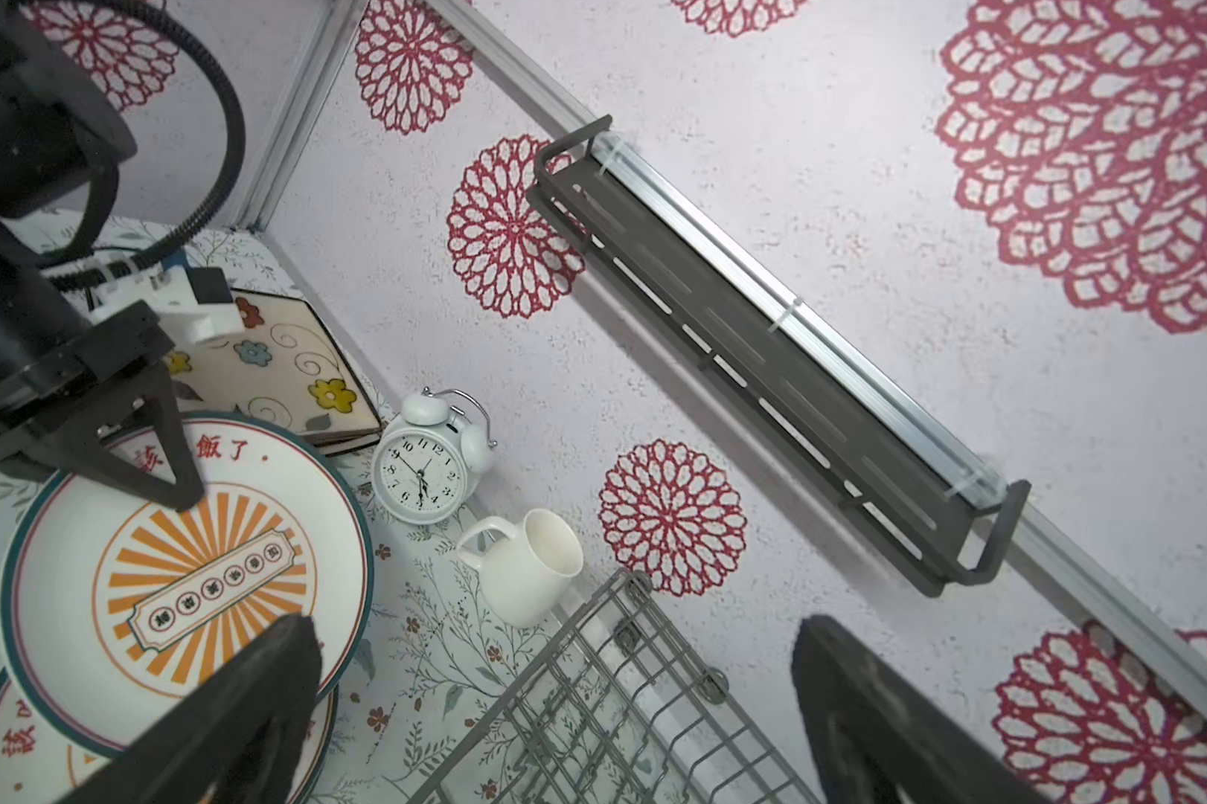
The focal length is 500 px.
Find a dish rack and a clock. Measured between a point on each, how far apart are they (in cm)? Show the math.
Dish rack: pixel (615, 729), depth ≈ 51.7 cm
Clock: pixel (431, 462), depth ≈ 52.0 cm
Offset across the image ≈ 32.1 cm
Depth offset = 52.0 - 51.7 = 0.3 cm
Total distance = √(offset across the image² + depth offset²) = √(32.1² + 0.3²) = 32.1 cm
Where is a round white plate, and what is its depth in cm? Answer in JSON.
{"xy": [139, 592], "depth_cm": 25.9}
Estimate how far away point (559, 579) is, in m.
0.512
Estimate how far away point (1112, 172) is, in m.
0.389
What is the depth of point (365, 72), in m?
0.702
